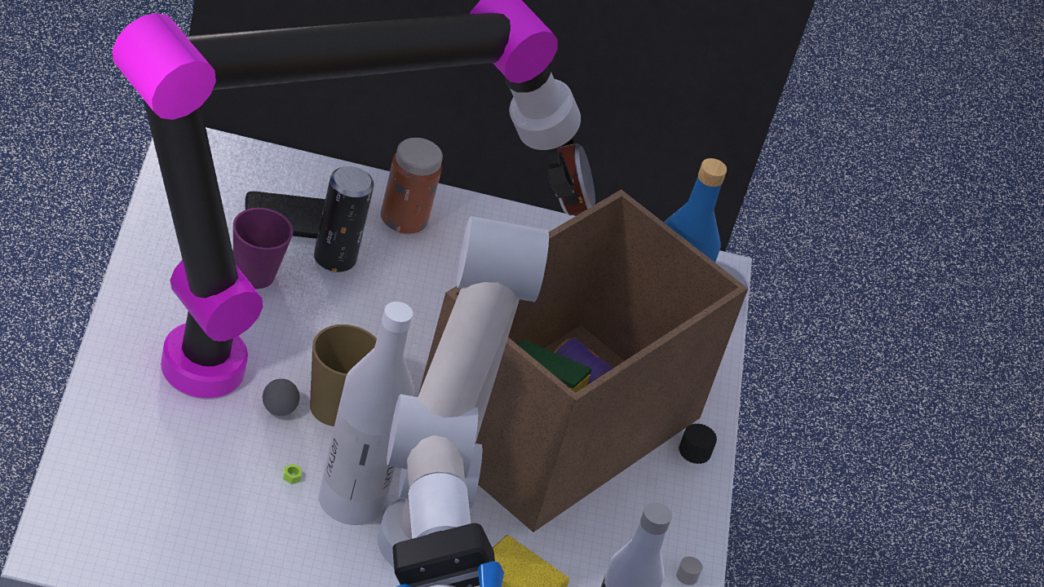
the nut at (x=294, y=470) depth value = 3.08 m
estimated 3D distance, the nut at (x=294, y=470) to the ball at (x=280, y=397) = 0.09 m
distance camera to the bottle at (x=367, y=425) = 2.93 m
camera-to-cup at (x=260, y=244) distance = 3.29 m
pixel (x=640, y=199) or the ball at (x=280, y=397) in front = the ball at (x=280, y=397)
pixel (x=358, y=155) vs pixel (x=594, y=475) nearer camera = pixel (x=594, y=475)
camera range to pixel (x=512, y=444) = 3.05 m
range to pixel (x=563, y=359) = 3.17 m
